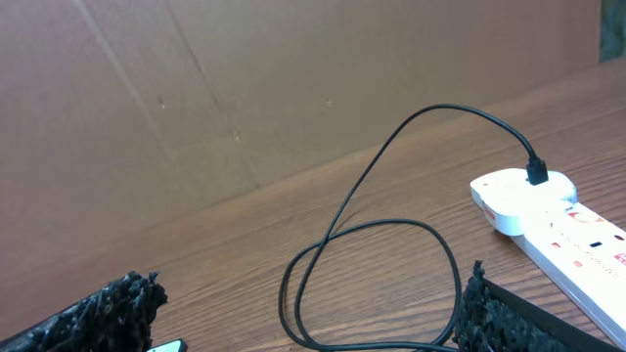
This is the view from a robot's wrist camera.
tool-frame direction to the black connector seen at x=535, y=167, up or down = down
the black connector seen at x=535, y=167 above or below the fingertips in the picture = above
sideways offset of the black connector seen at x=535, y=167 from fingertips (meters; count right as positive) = 0.191
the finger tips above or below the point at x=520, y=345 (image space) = above
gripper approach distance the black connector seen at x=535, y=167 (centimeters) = 17.7
